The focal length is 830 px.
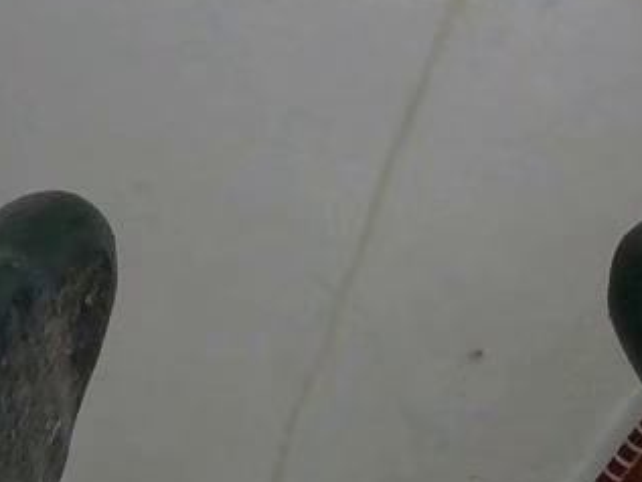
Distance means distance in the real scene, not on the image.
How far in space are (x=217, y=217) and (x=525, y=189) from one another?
0.253 meters

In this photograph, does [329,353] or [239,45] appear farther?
[329,353]

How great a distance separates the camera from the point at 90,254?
0.298ft

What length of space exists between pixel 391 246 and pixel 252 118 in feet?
0.532

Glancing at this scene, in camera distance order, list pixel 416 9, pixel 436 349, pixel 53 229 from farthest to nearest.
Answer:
1. pixel 436 349
2. pixel 416 9
3. pixel 53 229

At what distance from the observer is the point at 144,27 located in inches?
23.65

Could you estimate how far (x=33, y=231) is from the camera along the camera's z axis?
0.085 meters

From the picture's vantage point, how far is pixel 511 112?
0.624 meters

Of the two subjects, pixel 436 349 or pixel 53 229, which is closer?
pixel 53 229

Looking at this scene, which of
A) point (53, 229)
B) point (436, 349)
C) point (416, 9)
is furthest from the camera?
point (436, 349)

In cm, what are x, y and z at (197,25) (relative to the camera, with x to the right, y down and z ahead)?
(-9.1, -15.9, 59.7)

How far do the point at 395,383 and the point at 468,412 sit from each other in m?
0.078

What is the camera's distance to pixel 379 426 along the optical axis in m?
0.815

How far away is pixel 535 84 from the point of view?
610mm

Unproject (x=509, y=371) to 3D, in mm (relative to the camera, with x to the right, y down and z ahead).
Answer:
(173, 119, 771)

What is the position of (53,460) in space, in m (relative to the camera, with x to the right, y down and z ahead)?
(-0.027, 0.022, 0.086)

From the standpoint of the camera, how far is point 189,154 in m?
0.659

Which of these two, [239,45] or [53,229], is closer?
[53,229]

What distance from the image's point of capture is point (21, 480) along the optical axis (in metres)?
0.076

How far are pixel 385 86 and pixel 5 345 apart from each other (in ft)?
1.859

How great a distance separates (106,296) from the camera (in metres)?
0.099

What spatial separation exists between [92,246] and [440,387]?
0.720m

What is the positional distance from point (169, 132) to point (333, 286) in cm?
19.6
